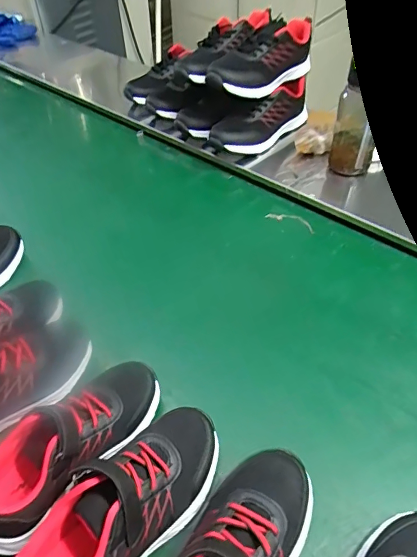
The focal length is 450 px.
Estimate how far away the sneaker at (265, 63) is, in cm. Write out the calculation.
Edge pixels: (206, 83), (311, 27)
Physical size across the view: about 22.8 cm
Size in pixels = sqrt((311 - 206)^2 + (83 - 27)^2) = 119 px
Distance = focal length * physical size / size in pixels = 450 * 22.8 / 119 = 86.2 cm
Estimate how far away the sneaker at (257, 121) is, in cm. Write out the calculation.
Edge pixels: (208, 141), (305, 85)
Physical size across the view: about 22.6 cm
Size in pixels = sqrt((305 - 208)^2 + (141 - 85)^2) = 112 px
Distance = focal length * physical size / size in pixels = 450 * 22.6 / 112 = 90.8 cm
